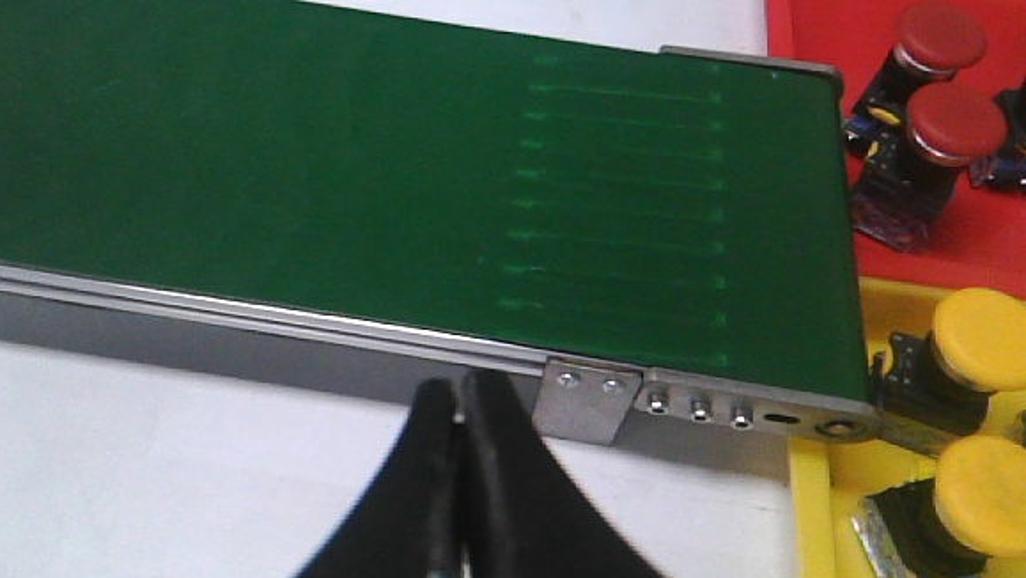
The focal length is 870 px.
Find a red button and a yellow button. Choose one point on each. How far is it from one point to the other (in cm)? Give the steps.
Red button: at (940, 32), depth ≈ 37.8 cm
Yellow button: at (979, 323), depth ≈ 30.1 cm
Offset across the image ≈ 11.8 cm
Depth offset = 37.8 - 30.1 = 7.7 cm
Total distance = √(offset across the image² + depth offset²) = √(11.8² + 7.7²) = 14.1 cm
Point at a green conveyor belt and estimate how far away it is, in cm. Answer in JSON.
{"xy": [615, 204], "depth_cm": 33.3}
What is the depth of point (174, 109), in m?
0.35
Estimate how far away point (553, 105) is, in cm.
35.9
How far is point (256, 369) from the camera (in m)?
0.35
